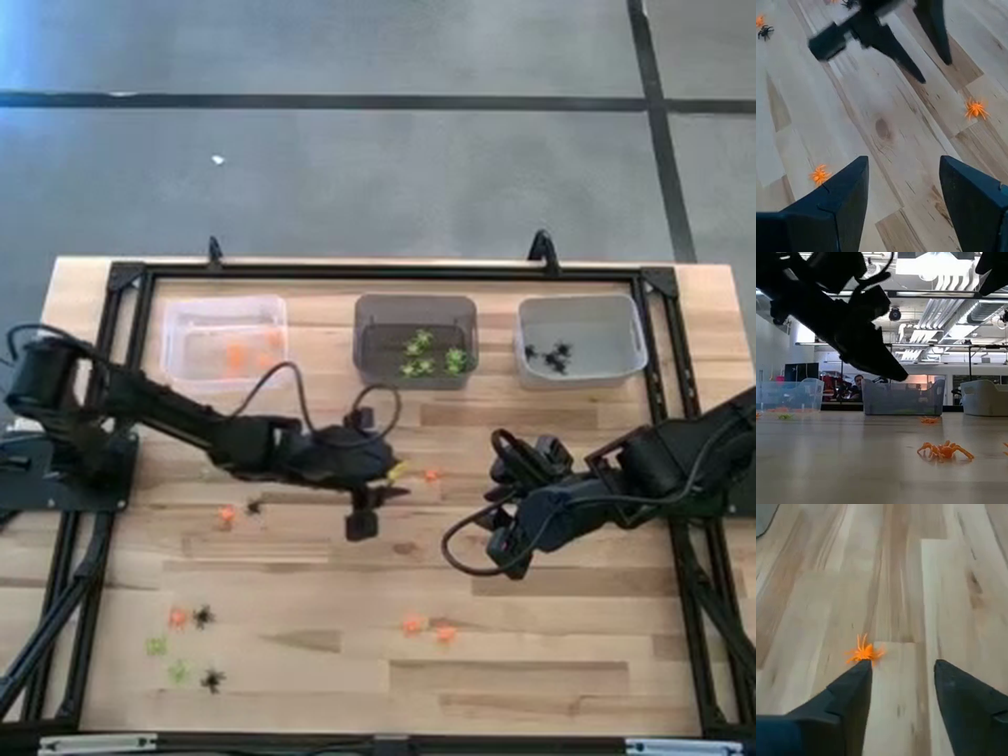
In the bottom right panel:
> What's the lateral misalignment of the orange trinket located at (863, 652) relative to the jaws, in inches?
Left: 1.1 inches
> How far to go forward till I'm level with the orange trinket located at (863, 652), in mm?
76 millimeters
